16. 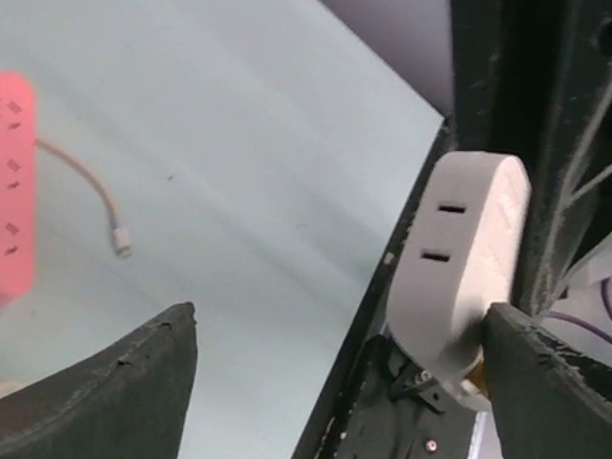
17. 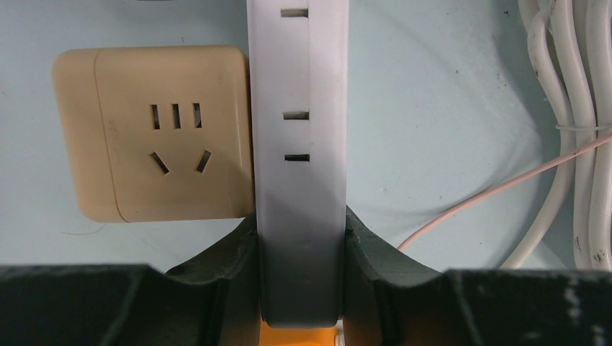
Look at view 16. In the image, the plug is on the right.
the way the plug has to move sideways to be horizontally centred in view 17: right.
